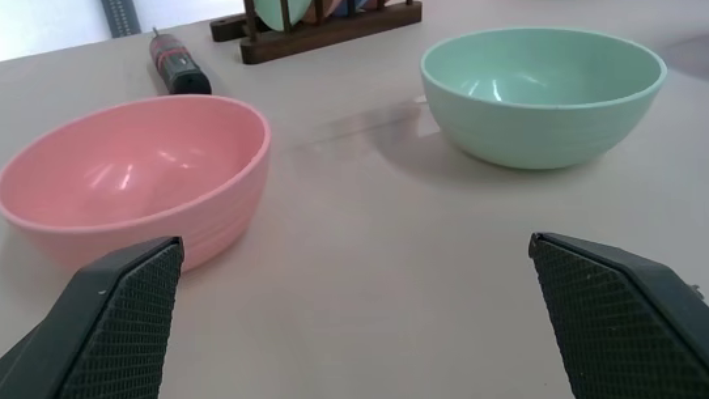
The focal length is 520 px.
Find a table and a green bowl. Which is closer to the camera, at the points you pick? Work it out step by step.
Table: at (394, 285), depth ≈ 24.5 cm
Green bowl: at (543, 96), depth ≈ 36.4 cm
Compare the depths: 24.5 < 36.4
Closer to the camera: table
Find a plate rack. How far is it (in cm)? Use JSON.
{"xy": [334, 32], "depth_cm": 54.1}
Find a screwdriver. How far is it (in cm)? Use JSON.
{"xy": [177, 60], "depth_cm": 46.0}
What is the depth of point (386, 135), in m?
0.376
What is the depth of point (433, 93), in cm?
30.9
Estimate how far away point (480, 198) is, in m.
0.295
